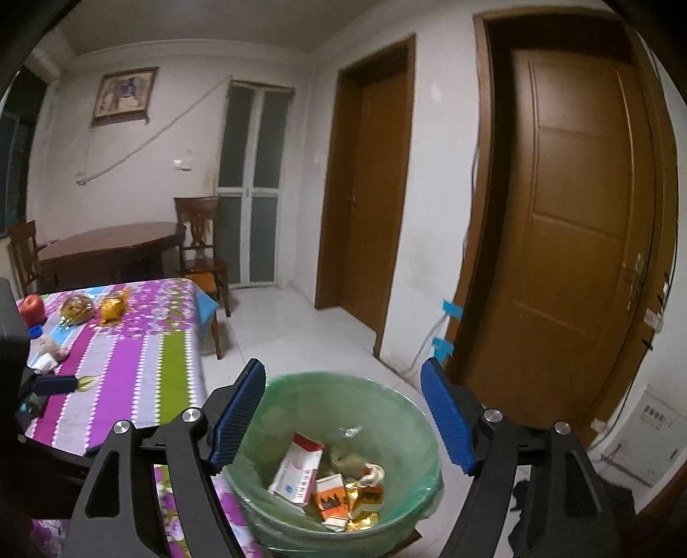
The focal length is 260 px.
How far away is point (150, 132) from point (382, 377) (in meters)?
2.73

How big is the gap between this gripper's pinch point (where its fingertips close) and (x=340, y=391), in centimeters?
25.8

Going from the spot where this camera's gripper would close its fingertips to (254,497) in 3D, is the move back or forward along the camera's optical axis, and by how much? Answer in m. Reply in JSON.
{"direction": "forward", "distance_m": 0.056}

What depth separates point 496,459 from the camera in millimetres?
54

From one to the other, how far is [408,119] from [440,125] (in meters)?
0.24

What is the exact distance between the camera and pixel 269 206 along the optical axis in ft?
8.24

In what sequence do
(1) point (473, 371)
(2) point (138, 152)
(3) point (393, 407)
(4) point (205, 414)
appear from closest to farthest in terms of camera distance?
1. (4) point (205, 414)
2. (3) point (393, 407)
3. (1) point (473, 371)
4. (2) point (138, 152)

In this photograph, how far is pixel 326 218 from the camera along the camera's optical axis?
2135mm

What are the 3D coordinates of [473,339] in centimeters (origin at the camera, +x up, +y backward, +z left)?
(-25.5, -132.6, -72.1)

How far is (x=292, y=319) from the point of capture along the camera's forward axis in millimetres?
2163

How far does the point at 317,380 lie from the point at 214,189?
2.35 meters

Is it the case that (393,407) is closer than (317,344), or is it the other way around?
(393,407)

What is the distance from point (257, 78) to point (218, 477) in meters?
2.93

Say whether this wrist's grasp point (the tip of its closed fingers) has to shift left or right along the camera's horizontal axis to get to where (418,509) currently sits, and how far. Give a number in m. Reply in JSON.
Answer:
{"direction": "right", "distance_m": 0.065}

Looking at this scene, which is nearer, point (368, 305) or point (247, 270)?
point (368, 305)

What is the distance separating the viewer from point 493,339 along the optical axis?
123.8 cm

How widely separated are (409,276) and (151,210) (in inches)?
86.94

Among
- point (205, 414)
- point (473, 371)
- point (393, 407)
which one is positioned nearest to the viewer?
point (205, 414)

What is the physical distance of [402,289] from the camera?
4.886ft

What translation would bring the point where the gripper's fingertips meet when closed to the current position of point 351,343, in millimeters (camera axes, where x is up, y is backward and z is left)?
(-324, -1779, -54)

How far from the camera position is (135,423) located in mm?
195

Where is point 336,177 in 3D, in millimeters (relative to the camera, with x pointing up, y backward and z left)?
(968, -2040, 59)

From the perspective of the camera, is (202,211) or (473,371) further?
(202,211)

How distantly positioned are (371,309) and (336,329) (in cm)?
32.1

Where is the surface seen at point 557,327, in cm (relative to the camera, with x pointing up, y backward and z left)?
(-15.7, -93.3, -100.4)

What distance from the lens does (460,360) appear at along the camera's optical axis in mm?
1317

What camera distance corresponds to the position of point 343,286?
2419 mm
